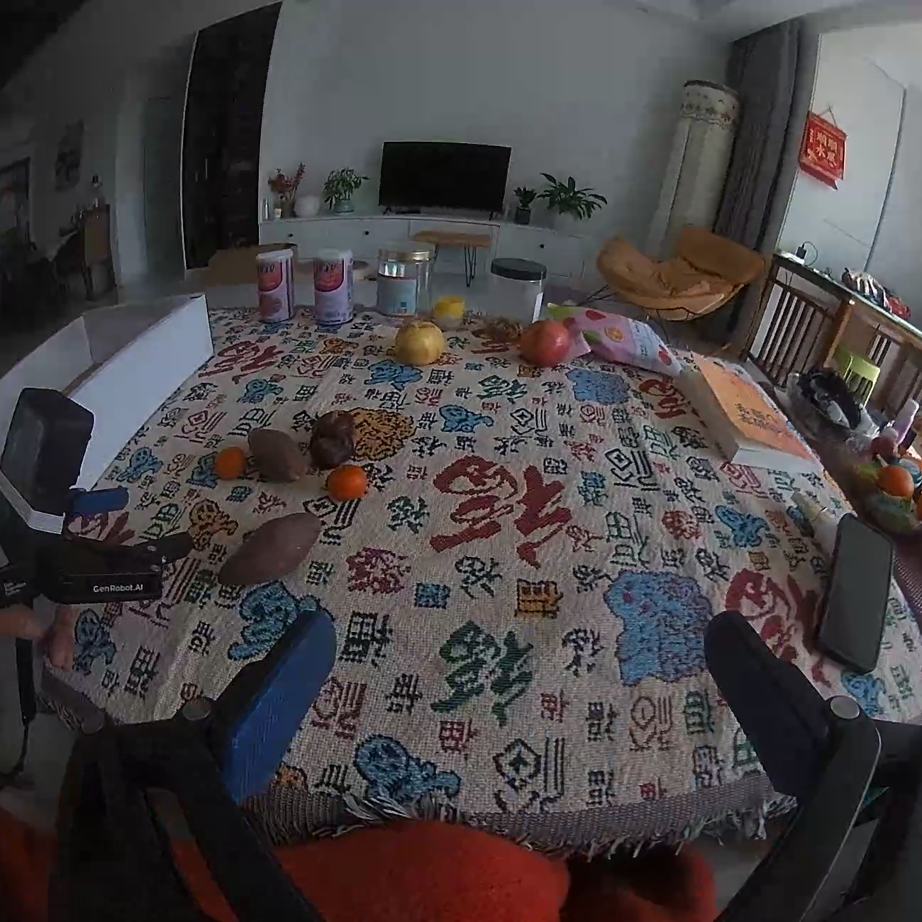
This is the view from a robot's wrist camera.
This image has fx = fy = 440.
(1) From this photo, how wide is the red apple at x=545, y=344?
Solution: approximately 2.7 inches
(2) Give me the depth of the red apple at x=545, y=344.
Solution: approximately 21.8 inches
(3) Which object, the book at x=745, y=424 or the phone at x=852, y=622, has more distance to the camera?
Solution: the book
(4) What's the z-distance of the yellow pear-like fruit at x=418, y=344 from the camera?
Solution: approximately 20.3 inches
